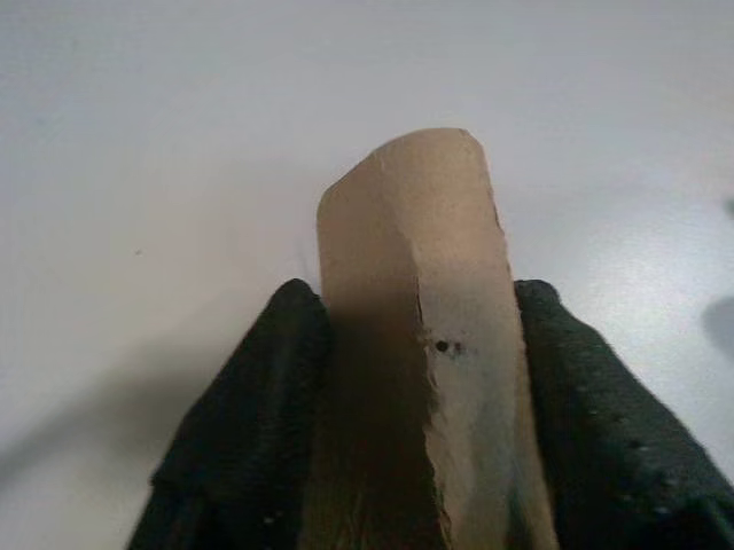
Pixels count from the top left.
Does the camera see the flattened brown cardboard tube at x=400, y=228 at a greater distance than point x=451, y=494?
yes
